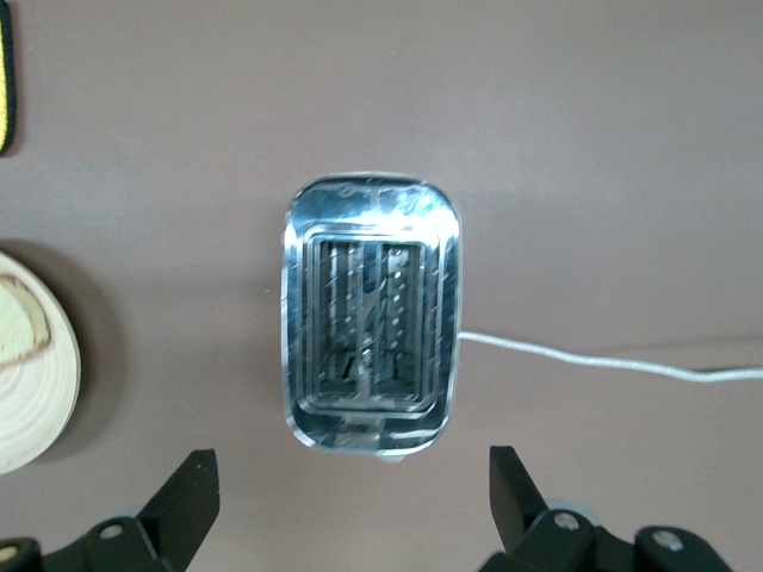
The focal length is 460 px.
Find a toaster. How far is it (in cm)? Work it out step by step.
Position in the image: (372, 312)
Edges: (364, 454), (376, 173)
Apparent span = sqrt((376 - 364)^2 + (454 - 173)^2) = 281 px
Actual span ≈ 24.9 cm
Distance = focal length * actual span / apparent span = 460 * 24.9 / 281 = 40.8 cm
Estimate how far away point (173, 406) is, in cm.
60.8
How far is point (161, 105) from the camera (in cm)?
56.0
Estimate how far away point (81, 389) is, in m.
0.61
